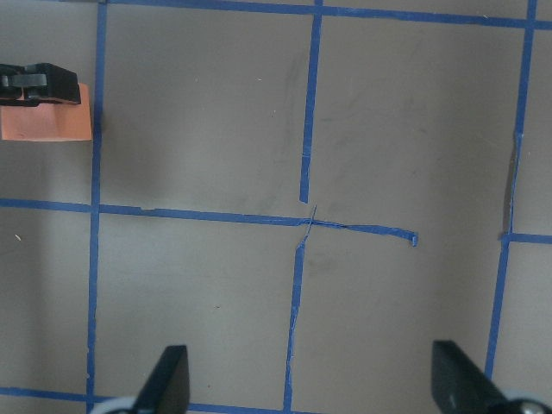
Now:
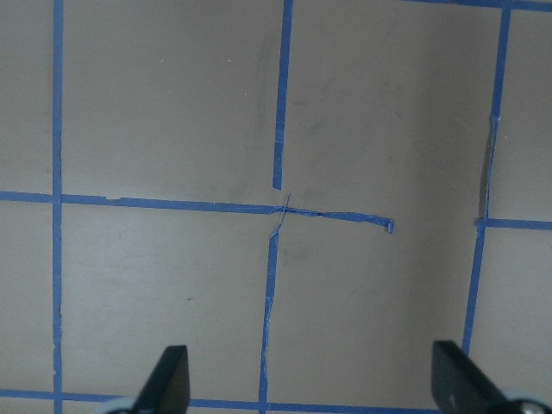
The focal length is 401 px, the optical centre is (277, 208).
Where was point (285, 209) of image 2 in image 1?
[312, 221]
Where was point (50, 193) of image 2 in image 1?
[89, 203]
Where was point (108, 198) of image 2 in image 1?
[143, 209]
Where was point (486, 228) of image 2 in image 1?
[510, 243]
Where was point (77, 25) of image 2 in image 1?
[118, 47]
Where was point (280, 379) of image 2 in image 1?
[304, 388]
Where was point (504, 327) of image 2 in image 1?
[528, 342]
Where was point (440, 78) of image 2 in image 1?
[464, 96]
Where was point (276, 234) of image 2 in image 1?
[302, 245]
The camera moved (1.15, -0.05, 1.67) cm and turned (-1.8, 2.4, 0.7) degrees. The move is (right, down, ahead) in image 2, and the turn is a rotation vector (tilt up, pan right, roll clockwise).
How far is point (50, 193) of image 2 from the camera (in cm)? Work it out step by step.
Match in image 1: (89, 203)
Lens distortion: small
Corrected for the turn = (89, 203) rotated by (1.8, -2.4, -0.7) degrees = (68, 193)
Shift in x = 68 - 50 = 18 px
Pixels from centre = 68 - 277 = -209 px
Depth = (focal length * move right - pixels from centre * move ahead) / shift = (401 * 1.15 - (-209) * 1.67) / 18 = (461.15 - (-349.03)) / 18 = 810.18 / 18 = 45.0 cm
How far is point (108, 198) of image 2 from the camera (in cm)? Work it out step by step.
Match in image 1: (143, 209)
Lens distortion: small
Corrected for the turn = (143, 209) rotated by (1.8, -2.4, -0.7) degrees = (124, 198)
Shift in x = 124 - 108 = 16 px
Pixels from centre = 124 - 277 = -153 px
Depth = (focal length * move right - pixels from centre * move ahead) / shift = (401 * 1.15 - (-153) * 1.67) / 16 = (461.15 - (-255.51)) / 16 = 716.66 / 16 = 44.8 cm
